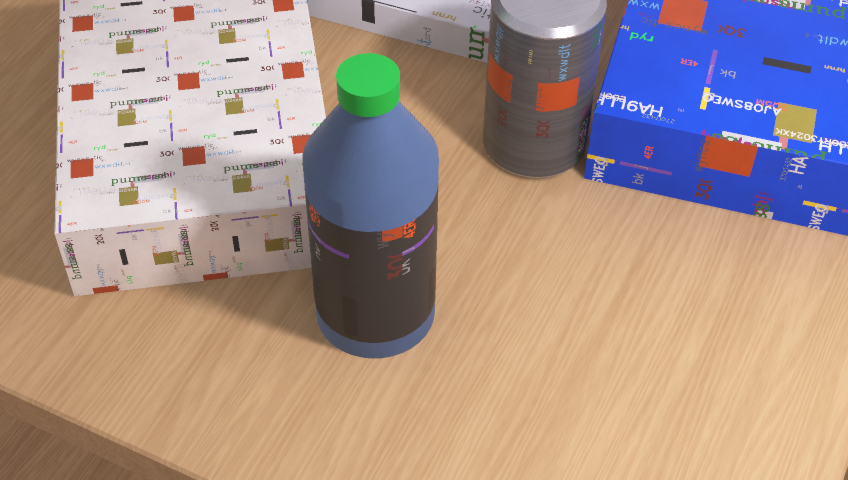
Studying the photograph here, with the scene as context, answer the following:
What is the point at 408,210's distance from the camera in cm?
65.1

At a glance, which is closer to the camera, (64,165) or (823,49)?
(64,165)

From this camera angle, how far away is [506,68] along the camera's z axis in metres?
0.765

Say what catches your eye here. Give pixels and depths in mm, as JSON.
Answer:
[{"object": "can", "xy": [541, 83], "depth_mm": 761}, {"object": "bottle", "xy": [372, 214], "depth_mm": 645}]

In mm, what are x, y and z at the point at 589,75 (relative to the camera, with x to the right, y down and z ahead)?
(97, -96, 772)

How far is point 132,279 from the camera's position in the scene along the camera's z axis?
2.493ft

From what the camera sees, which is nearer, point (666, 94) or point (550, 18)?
point (550, 18)

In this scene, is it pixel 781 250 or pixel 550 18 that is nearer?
pixel 550 18

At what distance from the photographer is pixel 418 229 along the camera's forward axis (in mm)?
668

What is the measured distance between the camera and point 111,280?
0.758 m

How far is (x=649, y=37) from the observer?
0.825 meters

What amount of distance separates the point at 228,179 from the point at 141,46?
0.422ft

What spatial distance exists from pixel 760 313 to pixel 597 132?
5.63 inches

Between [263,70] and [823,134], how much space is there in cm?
33.5

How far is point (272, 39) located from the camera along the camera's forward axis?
823 mm

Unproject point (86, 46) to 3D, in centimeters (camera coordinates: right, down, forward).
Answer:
(-20.8, -11.9, 81.7)

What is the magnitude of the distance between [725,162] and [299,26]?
27.6 centimetres

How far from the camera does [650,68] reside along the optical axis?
2.645 feet
